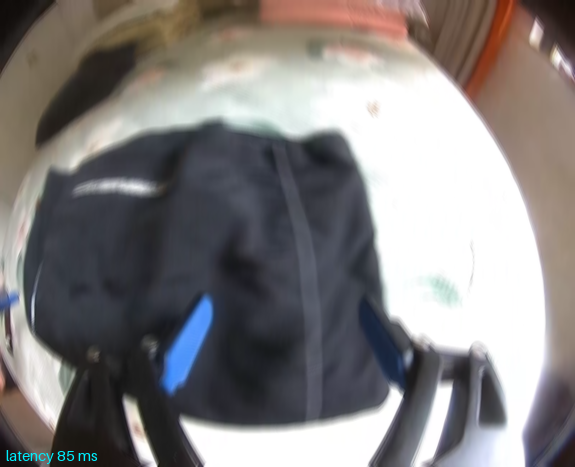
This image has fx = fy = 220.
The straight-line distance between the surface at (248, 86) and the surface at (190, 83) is 0.210 meters.
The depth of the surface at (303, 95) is 0.427 meters.
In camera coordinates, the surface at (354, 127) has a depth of 0.380 meters.
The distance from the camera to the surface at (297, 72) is 0.472 meters.
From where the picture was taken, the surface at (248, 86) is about 0.451 meters away.
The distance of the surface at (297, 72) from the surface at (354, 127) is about 0.270 meters.
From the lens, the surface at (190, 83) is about 0.489 meters away.
